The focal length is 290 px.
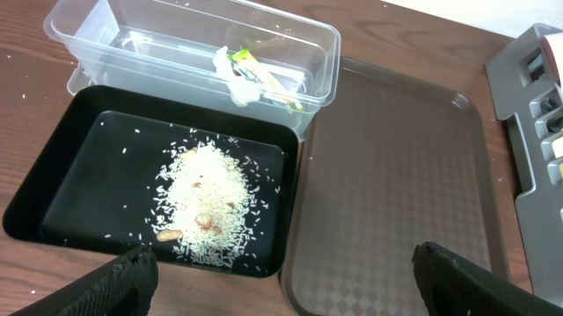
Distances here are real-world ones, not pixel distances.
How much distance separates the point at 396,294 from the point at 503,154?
0.33 meters

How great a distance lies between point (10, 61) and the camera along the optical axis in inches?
14.90

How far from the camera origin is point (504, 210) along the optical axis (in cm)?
43.2

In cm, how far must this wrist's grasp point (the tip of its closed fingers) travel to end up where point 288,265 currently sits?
25.5

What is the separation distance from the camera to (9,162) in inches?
12.78

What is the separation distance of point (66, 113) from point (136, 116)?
77 millimetres

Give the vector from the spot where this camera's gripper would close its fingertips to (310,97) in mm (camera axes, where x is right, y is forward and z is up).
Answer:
(30, 223, 101)

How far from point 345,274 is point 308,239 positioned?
0.197 ft

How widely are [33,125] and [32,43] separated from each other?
138 mm

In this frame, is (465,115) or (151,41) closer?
(151,41)

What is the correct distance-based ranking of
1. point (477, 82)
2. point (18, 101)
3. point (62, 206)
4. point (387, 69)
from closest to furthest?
point (62, 206) → point (18, 101) → point (387, 69) → point (477, 82)

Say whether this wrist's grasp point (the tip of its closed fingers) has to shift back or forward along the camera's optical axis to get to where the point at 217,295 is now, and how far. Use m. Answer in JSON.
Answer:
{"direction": "forward", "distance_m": 0.213}

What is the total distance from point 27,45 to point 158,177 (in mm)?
278

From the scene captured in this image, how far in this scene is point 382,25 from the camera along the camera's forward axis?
57.0 cm

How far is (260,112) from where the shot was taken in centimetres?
36.9

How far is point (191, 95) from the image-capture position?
0.35m

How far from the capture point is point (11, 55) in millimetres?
383

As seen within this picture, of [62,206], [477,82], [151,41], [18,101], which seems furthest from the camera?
[477,82]

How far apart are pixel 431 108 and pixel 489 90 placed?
0.16 meters

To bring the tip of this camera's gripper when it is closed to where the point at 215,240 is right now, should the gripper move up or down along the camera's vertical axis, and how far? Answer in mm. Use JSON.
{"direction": "down", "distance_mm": 60}

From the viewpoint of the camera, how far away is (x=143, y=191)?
33.7cm

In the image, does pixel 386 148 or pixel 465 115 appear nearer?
pixel 386 148

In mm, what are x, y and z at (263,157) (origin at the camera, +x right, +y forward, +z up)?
(-27, 388, 1)

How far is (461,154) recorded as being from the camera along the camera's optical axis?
1.521 ft

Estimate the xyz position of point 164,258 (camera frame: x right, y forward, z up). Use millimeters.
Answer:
(-130, 311, -109)

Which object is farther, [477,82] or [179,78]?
[477,82]

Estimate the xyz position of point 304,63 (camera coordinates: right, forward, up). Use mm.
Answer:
(33, 442, 147)
